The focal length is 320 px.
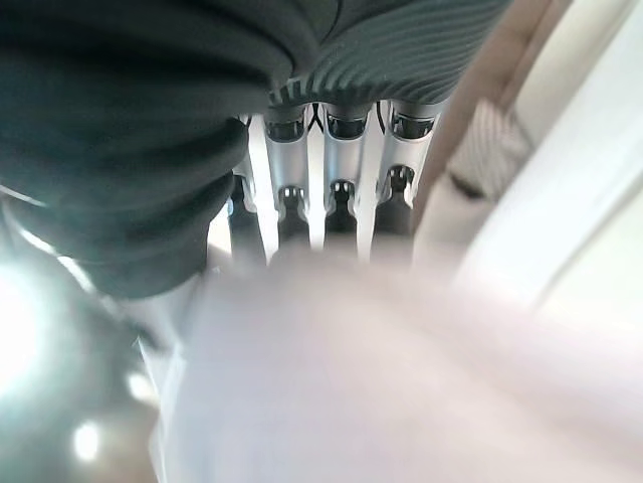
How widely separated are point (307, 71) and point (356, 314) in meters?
0.066

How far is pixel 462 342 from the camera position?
0.279 ft

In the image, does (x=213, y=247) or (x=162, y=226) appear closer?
(x=162, y=226)

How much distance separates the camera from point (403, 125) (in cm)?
11.7

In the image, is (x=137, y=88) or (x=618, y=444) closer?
(x=137, y=88)

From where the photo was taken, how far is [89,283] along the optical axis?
81mm

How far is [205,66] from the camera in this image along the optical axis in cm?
4.7

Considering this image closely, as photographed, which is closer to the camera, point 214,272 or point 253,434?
point 253,434

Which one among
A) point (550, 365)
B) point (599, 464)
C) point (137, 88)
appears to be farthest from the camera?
point (550, 365)

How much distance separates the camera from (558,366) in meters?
0.102

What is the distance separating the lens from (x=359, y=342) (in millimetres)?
91

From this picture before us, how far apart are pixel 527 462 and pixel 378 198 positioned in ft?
0.337

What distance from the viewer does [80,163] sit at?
47 mm

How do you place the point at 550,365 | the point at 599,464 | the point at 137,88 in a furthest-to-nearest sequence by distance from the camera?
the point at 550,365
the point at 599,464
the point at 137,88

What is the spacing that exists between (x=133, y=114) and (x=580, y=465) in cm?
10.7

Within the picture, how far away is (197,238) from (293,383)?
4.8 centimetres

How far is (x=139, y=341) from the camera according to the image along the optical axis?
3.40 inches

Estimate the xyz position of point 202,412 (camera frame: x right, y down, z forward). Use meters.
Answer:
(-0.025, 0.038, 0.077)

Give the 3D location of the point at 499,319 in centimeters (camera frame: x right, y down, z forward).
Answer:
(5.3, 1.7, 8.7)

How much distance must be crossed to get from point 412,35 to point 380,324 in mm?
72

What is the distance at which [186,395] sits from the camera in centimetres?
8.0

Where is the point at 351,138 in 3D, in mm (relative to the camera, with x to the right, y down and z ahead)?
(18, -48, 129)

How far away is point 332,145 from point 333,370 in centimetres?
9.1
